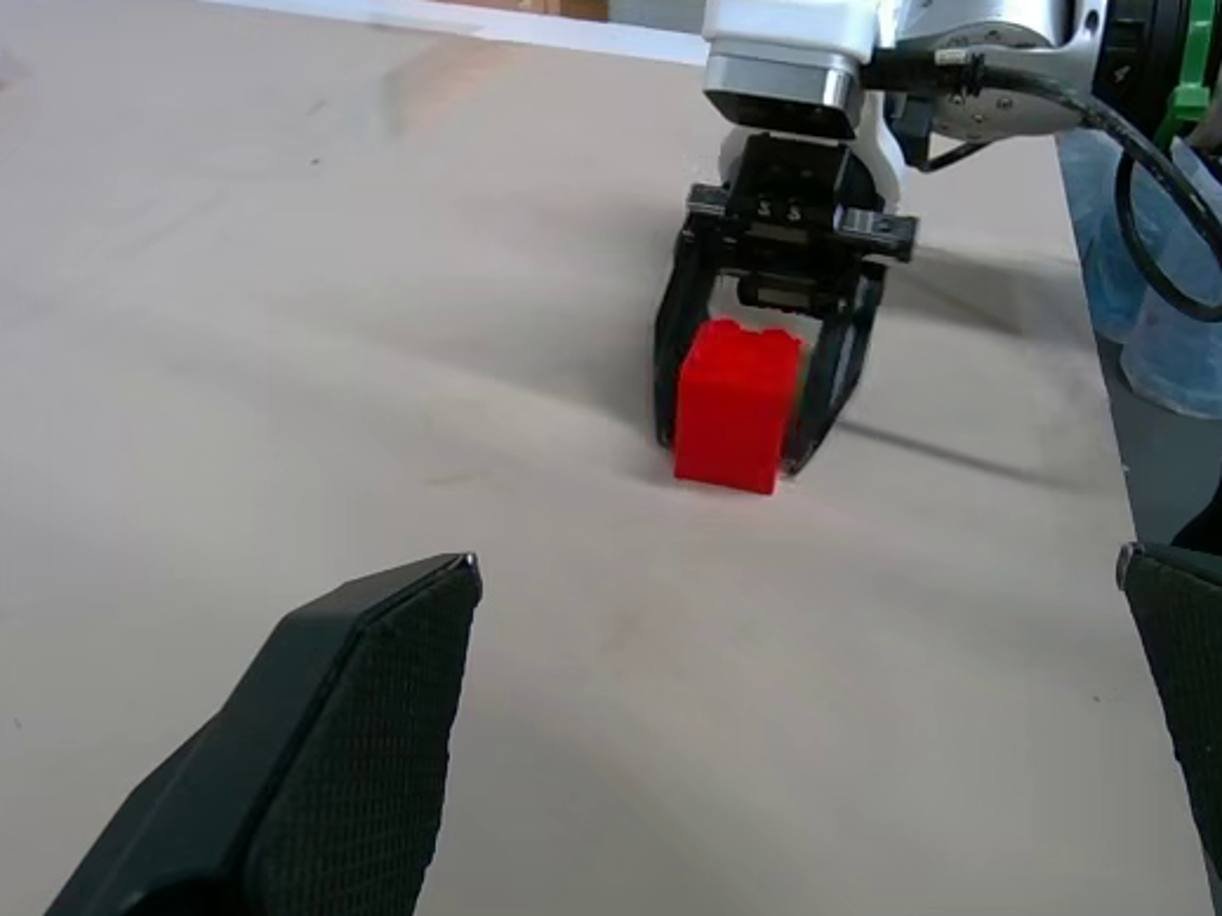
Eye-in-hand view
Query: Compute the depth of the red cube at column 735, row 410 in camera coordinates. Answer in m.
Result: 0.262m
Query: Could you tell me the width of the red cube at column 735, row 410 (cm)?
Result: 3.2cm
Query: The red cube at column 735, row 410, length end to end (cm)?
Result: 4.8cm
